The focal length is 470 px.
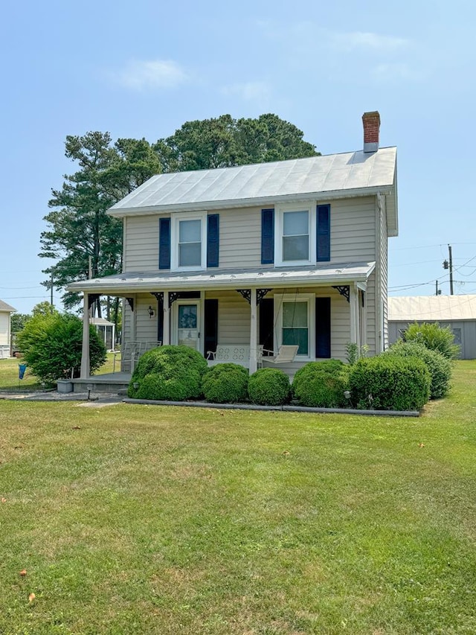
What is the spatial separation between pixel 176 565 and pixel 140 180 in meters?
34.8

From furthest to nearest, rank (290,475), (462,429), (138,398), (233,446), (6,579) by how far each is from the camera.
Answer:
1. (138,398)
2. (462,429)
3. (233,446)
4. (290,475)
5. (6,579)

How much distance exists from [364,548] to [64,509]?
2.33 metres

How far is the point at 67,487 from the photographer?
4.32m

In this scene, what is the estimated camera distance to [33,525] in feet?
11.5

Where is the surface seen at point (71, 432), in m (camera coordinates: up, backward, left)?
(-1.61, -6.68, 2.34)

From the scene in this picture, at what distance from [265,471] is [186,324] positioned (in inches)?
347

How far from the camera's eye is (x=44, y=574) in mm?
2814

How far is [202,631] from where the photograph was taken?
2.32 m

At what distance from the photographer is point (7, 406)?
9.30 m

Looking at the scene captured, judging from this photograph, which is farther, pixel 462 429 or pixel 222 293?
pixel 222 293

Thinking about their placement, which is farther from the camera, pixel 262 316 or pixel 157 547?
pixel 262 316

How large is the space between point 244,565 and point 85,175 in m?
38.4

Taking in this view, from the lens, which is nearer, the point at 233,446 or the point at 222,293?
the point at 233,446

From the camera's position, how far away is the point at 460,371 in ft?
62.3

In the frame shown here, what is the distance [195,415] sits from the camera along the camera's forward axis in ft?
27.3

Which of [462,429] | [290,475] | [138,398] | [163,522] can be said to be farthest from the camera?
[138,398]

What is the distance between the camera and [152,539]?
3.27 metres

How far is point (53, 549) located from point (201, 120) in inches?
1529

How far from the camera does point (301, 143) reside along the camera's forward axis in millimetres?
41906

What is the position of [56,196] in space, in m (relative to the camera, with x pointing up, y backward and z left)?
(9.77, -38.44, 14.68)

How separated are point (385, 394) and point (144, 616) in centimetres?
699

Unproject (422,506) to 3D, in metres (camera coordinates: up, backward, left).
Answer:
(-1.54, -3.87, -1.51)
